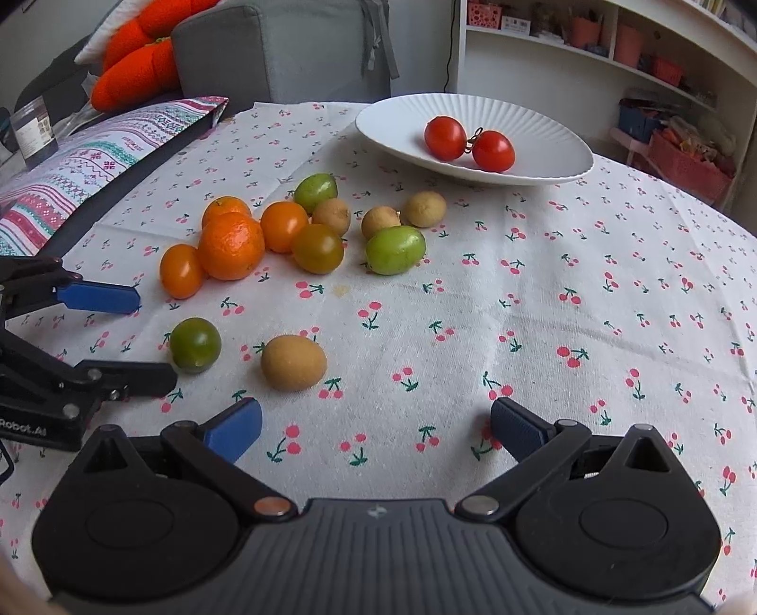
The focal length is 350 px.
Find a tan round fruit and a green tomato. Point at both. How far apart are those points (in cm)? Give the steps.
Tan round fruit: at (293, 362), depth ~ 14.5 cm
Green tomato: at (395, 248), depth ~ 19.1 cm
Gap across the image ~ 7.3 cm
Depth gap = 19.1 - 14.5 = 4.6 cm
Straight-line distance = sqrt(gap across the image**2 + depth gap**2) = sqrt(7.3**2 + 4.6**2) = 8.6 cm
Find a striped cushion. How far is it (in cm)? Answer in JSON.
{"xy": [98, 144], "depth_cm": 29.3}
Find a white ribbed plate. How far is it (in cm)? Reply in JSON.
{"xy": [550, 154], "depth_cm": 26.8}
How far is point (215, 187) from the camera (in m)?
0.293
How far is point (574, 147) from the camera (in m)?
0.257
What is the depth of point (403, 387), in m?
0.157
